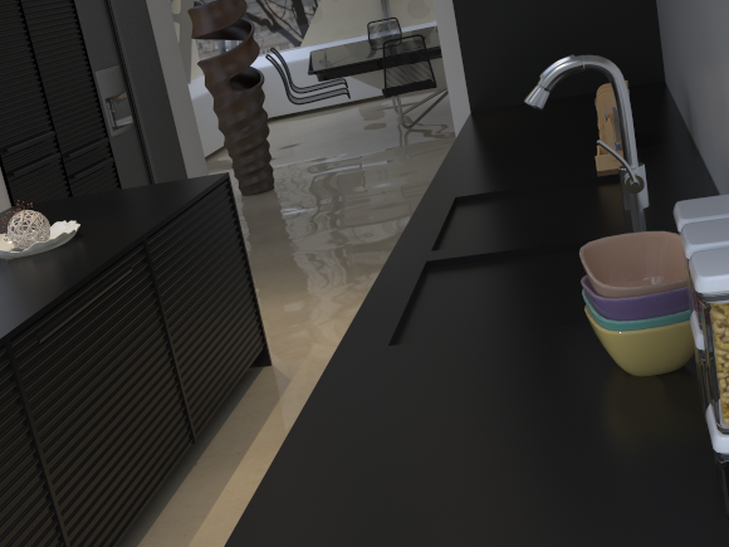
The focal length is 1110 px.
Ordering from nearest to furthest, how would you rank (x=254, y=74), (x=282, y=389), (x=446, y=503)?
(x=446, y=503) → (x=282, y=389) → (x=254, y=74)

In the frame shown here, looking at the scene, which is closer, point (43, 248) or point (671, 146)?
point (671, 146)

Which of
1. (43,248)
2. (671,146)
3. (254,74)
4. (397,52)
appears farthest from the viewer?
(397,52)

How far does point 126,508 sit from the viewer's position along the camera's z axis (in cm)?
333

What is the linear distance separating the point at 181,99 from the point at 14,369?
5294 millimetres

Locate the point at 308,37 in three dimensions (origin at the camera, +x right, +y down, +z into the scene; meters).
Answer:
(-0.66, -2.77, 13.09)

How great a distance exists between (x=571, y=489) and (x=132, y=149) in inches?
231

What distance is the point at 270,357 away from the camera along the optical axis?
16.0ft

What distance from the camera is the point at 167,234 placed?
390cm

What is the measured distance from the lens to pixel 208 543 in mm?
3350

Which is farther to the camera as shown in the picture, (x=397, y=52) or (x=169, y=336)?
(x=397, y=52)

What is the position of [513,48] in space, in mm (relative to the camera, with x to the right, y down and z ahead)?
(629, -951, 4740)

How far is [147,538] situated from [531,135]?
194 centimetres

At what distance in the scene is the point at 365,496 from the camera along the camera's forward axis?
1583 millimetres

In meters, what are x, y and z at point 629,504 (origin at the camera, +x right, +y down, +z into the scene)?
(0.34, 0.29, 1.43)

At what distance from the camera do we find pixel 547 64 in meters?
4.74

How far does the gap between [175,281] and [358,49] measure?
719 centimetres

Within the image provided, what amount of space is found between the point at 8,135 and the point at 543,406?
4.51 m

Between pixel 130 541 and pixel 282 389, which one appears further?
pixel 282 389

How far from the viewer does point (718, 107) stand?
2563 millimetres

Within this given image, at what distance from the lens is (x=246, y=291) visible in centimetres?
463

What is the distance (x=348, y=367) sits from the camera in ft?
6.88

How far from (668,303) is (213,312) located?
270cm
